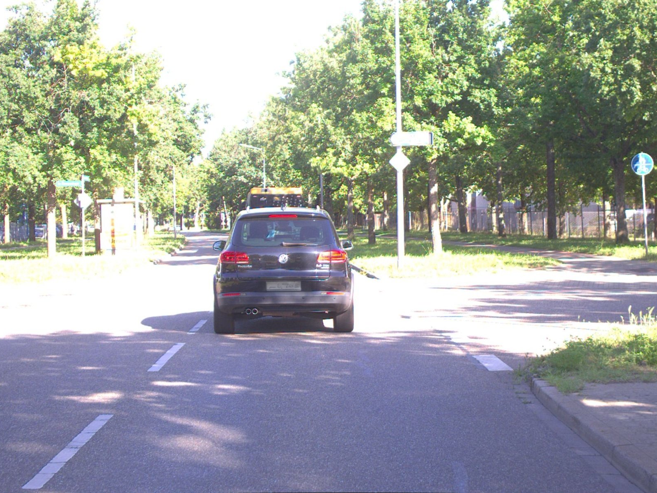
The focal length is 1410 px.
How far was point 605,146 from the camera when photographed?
6159 centimetres

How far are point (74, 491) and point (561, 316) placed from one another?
13978 millimetres

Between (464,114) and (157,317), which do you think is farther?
(464,114)

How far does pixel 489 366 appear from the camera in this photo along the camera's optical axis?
14.4 m

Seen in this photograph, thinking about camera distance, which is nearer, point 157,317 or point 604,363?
point 604,363

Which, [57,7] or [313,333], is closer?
[313,333]

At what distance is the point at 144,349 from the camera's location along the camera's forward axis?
1672cm

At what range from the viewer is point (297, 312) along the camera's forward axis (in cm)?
1732

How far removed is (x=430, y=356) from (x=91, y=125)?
33.1 m

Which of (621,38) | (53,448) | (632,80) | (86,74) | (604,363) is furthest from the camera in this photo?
(86,74)

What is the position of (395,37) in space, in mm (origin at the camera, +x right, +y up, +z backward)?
(1990, 6177, -41878)

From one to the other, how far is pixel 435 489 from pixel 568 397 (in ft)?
11.8

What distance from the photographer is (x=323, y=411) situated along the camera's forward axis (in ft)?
36.9

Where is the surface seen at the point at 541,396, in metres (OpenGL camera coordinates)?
(1.86, -1.30, -12.27)

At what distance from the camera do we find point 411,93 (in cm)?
4337

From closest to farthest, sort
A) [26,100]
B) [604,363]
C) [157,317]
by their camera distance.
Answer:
[604,363], [157,317], [26,100]

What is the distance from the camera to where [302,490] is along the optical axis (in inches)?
319

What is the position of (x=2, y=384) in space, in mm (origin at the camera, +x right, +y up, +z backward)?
(-3139, -1323, -13572)

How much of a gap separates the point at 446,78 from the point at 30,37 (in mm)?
15379

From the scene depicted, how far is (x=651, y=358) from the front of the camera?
1288 centimetres

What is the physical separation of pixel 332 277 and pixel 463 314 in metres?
4.88

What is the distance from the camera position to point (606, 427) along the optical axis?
9.92 metres

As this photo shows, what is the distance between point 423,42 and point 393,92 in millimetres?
2299
